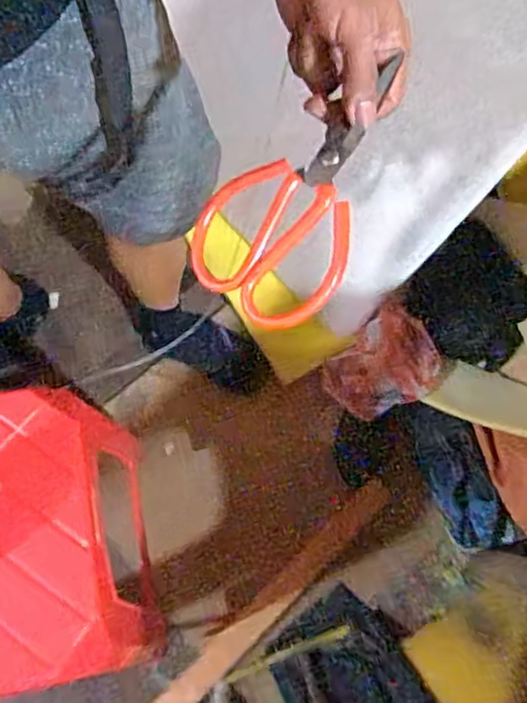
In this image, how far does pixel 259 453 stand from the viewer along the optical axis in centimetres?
120.2

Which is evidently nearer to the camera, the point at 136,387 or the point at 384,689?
the point at 384,689

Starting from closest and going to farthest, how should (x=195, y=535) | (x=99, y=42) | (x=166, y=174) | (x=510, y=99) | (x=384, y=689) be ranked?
(x=99, y=42) → (x=166, y=174) → (x=510, y=99) → (x=384, y=689) → (x=195, y=535)

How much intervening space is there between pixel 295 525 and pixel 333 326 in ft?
1.21

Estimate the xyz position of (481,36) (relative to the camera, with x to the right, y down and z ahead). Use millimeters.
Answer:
(281, -409, 818)

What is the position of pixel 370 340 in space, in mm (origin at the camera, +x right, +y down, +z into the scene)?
(190, -21, 1148)

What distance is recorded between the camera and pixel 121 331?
48.77 inches

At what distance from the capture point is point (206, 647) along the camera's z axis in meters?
1.12

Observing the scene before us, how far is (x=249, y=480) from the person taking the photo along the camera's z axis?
1193mm

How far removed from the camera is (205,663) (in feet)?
3.63

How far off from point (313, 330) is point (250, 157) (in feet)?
1.15

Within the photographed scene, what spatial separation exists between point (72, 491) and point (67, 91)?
38.0cm

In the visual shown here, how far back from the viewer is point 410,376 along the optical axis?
112.2 centimetres

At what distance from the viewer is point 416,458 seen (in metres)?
1.20

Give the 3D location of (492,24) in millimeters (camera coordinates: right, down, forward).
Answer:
(291, -417, 805)

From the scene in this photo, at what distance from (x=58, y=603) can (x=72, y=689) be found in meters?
0.64

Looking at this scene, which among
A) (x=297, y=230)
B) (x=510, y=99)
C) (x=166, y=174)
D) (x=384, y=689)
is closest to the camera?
(x=297, y=230)

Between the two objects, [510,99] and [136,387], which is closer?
[510,99]

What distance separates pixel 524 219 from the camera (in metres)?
1.23

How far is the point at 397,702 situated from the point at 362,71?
97.7 centimetres

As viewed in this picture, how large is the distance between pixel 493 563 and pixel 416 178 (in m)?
0.65

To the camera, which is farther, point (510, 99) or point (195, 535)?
point (195, 535)

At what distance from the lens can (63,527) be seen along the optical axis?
2.054 feet
